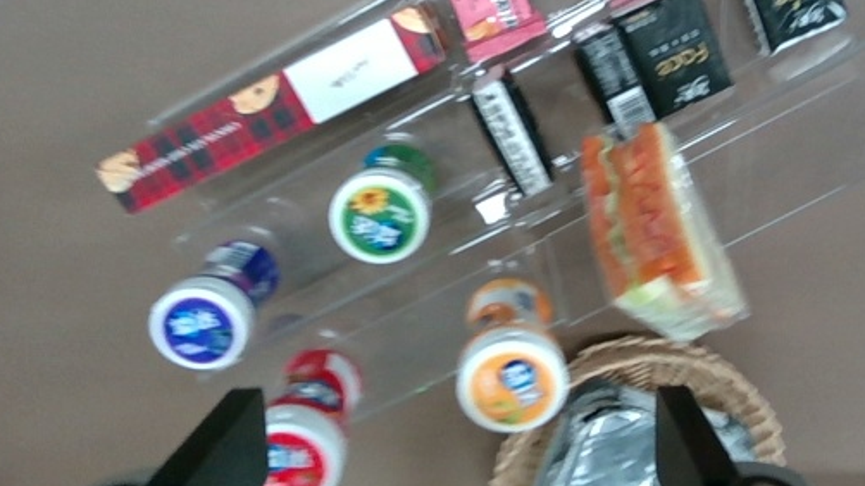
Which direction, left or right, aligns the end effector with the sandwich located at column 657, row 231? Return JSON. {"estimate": "right"}
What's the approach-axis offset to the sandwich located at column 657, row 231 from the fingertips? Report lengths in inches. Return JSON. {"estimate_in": 6.8}
